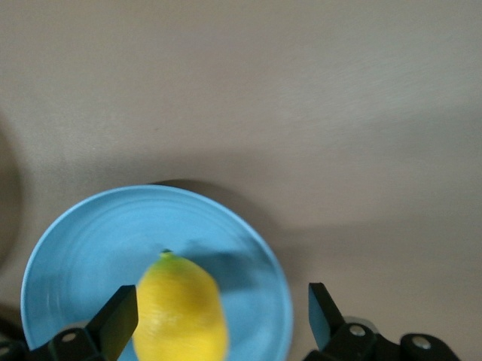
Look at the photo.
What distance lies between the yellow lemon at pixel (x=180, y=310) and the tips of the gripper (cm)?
3.7 cm
